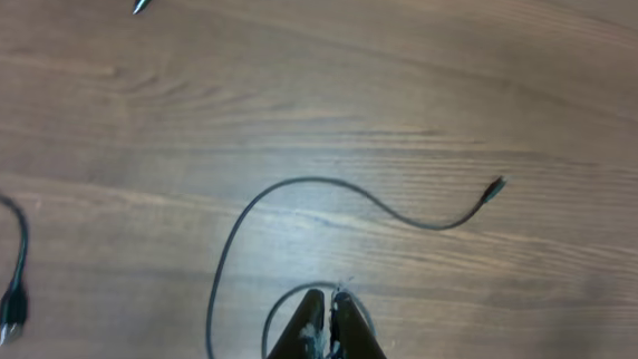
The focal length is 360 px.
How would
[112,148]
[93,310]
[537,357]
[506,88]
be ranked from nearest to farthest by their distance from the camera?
[93,310]
[112,148]
[537,357]
[506,88]

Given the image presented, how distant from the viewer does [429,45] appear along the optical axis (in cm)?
47.9

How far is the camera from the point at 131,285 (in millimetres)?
336

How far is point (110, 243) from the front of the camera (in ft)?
1.11

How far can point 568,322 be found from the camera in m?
0.45

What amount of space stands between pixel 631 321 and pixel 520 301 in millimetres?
187

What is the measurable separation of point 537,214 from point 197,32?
0.48m

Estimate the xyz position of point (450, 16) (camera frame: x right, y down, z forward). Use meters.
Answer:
(0.184, -0.229, 0.499)

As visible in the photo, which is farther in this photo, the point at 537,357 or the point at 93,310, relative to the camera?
the point at 537,357

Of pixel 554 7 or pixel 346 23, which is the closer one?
pixel 346 23

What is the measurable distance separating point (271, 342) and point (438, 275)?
0.20 m

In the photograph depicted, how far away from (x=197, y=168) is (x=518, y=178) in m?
0.40

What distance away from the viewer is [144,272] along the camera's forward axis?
0.34 metres

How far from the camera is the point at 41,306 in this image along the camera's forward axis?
316mm

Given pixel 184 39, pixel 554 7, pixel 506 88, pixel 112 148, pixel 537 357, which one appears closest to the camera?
pixel 112 148

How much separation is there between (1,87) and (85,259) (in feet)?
0.58

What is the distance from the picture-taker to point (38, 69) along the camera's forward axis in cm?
35.4

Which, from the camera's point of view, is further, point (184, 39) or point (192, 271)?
point (184, 39)

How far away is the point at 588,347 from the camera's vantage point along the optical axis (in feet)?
1.47

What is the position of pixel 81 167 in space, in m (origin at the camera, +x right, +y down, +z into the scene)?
(-0.222, -0.011, 0.345)

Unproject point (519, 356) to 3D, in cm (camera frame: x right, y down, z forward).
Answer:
(23.9, 21.1, 42.0)

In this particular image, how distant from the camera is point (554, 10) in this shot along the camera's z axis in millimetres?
557

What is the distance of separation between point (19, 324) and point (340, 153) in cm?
33.1
